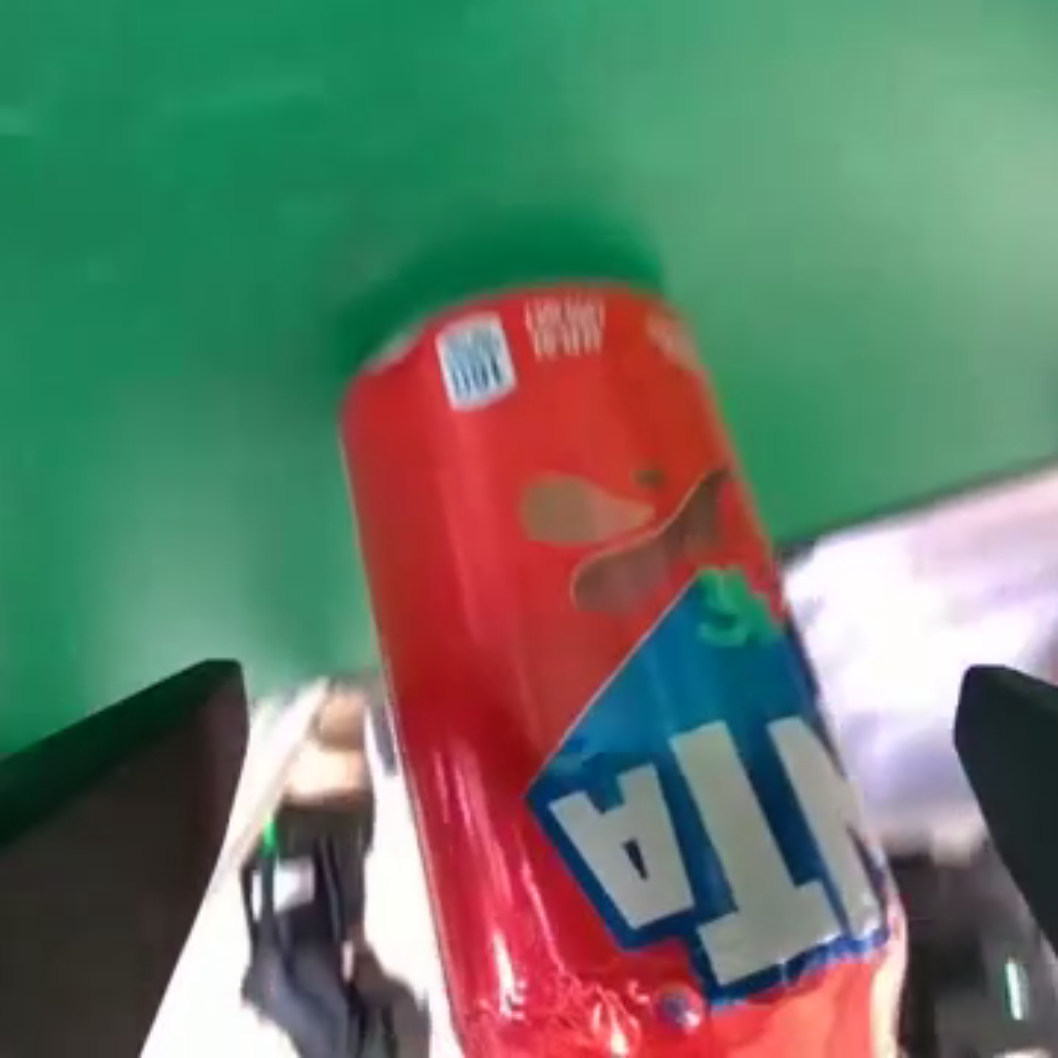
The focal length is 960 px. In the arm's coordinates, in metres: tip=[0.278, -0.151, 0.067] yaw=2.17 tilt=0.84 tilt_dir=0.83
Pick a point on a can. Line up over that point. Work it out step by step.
Can: pixel (598, 662)
Spot straight below the gripper: (459, 216)
Offset right in the picture ≈ 0.002 m
Offset up in the picture ≈ -0.015 m
Picture right, in the arm's axes = (cos(yaw), sin(yaw)) = (cos(2.17), sin(2.17)) = (-0.564, 0.826)
Picture up, in the arm's axes = (-sin(yaw), cos(yaw)) = (-0.826, -0.564)
Move = offset right × picture right + offset up × picture up = 0.002 × (-0.564, 0.826) + (-0.015) × (-0.826, -0.564) = (0.011, 0.010) m
New position = tip + move = (0.278, -0.151) + (0.011, 0.010) = (0.289, -0.141) m
Length of the move = √(0.011² + 0.010²) = 0.015 m
Lined up already (within 0.02 m)? 0.015 < 0.02, so yes
